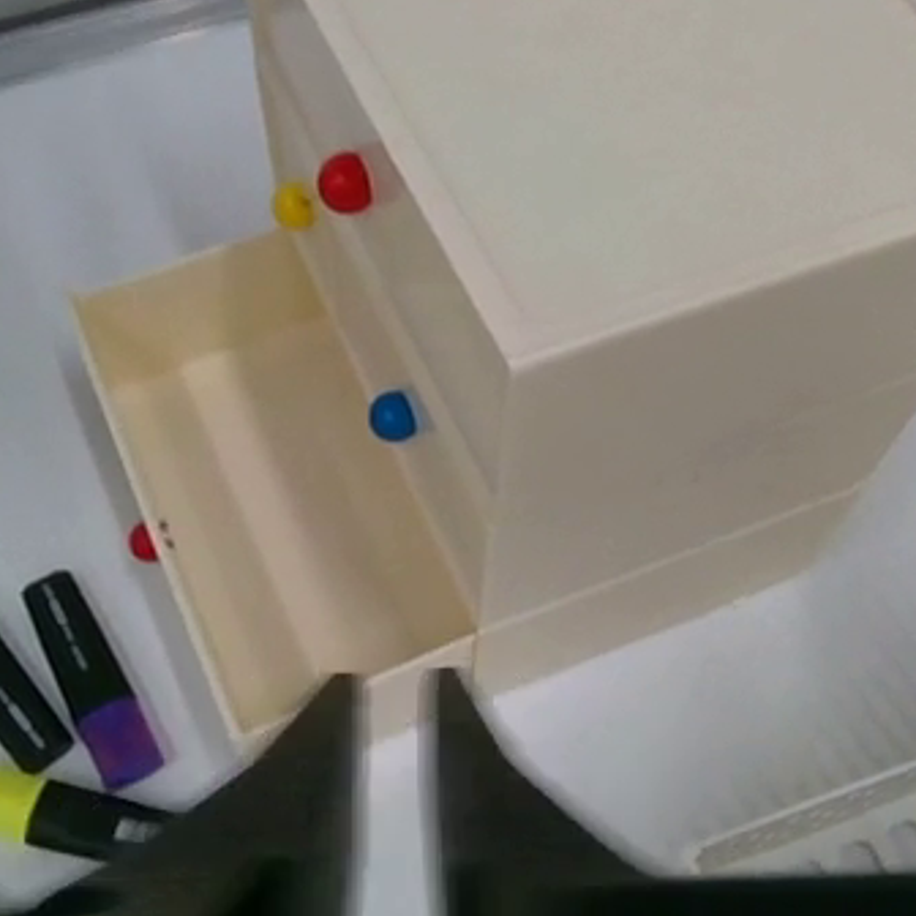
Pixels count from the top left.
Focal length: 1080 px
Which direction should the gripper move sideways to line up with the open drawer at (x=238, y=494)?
left
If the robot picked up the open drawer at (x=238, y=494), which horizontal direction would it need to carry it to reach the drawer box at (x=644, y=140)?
right
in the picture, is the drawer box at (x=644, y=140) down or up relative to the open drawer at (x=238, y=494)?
up
